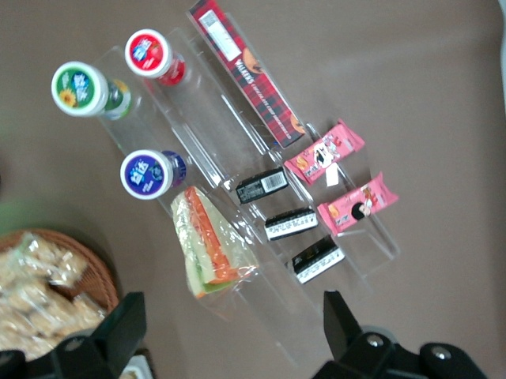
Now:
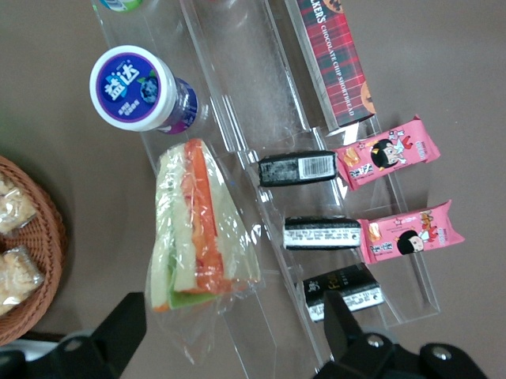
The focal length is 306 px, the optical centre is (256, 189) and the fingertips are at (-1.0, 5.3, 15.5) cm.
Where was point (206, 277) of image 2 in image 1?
[220, 271]
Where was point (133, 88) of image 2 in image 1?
[147, 175]
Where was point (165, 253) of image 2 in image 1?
[193, 264]
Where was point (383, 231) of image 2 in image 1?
[339, 208]
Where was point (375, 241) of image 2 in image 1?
[336, 216]
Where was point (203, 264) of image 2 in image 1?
[217, 263]
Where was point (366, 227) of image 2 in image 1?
[327, 208]
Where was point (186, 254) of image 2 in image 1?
[205, 261]
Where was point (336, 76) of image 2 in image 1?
[271, 115]
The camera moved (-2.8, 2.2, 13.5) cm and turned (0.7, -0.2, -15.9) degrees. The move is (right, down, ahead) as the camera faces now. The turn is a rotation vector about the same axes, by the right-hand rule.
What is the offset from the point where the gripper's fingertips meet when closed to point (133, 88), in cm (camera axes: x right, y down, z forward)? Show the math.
Same point in image 1: (147, 175)
Lens distortion: small
With the camera's turn undone = (147, 175) rotated by (-0.7, 0.2, 15.9) degrees = (156, 150)
Shift in y = 150 - 88 = 62 px
Pixels from centre = 150 - 189 = -39 px
Depth = (focal length * move down - pixels from centre * move ahead) / shift = (306 * 2.2 - (-39) * 13.5) / 62 = (673.2 - (-526.5)) / 62 = 1199.7 / 62 = 19.4 cm
Right of the camera = (x - centre x) * depth / focal length = (133 - 256) * 19.4 / 306 = -7.8 cm
Down from the camera = (y - centre y) * depth / focal length = (88 - 189) * 19.4 / 306 = -6.4 cm
From the fingertips = (right, down, depth) - fingertips = (-7.8, -6.4, 19.4) - (-1.0, 5.3, 15.5) = (-6.8, -11.7, 3.9) cm
If I closed now, would that point be between the fingertips? no
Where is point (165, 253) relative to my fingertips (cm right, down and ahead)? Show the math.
Same point in image 1: (193, 264)
Lens distortion: small, but the point shifts too little to triangulate reliably
Estimated depth ≈ 20.8 cm
Right of the camera = (x - centre x) * depth / focal length = (165 - 256) * 20.8 / 306 = -6.2 cm
Down from the camera = (y - centre y) * depth / focal length = (253 - 189) * 20.8 / 306 = 4.4 cm
From the fingertips = (right, down, depth) - fingertips = (-6.2, 4.4, 20.8) - (-1.0, 5.3, 15.5) = (-5.2, -0.9, 5.3) cm
If I closed now, would that point be between the fingertips? no
